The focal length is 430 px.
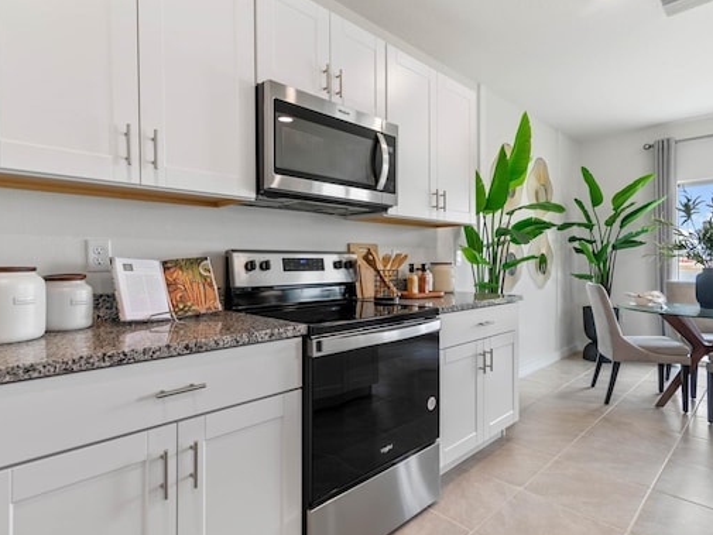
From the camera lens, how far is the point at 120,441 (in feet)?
3.67

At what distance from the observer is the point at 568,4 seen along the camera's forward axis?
2.44 metres

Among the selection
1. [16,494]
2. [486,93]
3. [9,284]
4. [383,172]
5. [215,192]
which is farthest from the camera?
[486,93]

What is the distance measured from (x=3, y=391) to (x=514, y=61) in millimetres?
3511

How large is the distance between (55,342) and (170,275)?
1.79ft

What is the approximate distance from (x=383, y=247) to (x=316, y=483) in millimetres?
1582

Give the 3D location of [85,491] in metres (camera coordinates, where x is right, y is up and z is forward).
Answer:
(-0.67, -0.55, 1.08)

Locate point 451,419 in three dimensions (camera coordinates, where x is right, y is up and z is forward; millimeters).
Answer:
(485, -778, 2165)

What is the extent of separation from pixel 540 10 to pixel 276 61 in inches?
68.7

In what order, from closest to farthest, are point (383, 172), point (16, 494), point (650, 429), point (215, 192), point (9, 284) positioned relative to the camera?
point (16, 494) → point (9, 284) → point (215, 192) → point (383, 172) → point (650, 429)

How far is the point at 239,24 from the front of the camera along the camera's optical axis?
1.68 m

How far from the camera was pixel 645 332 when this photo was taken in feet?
15.9

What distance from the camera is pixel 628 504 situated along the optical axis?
76.8 inches

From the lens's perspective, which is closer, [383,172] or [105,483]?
[105,483]

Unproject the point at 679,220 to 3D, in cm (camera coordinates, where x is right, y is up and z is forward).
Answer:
(357, 51, 459)

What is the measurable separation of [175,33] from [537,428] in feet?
9.83

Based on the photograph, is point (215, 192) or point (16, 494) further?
point (215, 192)

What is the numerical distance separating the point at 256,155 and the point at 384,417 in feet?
3.91

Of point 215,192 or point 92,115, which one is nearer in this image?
point 92,115

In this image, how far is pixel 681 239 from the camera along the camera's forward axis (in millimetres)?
4387

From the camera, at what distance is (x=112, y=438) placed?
111 centimetres

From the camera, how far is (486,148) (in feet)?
12.2

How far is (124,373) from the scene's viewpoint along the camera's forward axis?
3.68ft
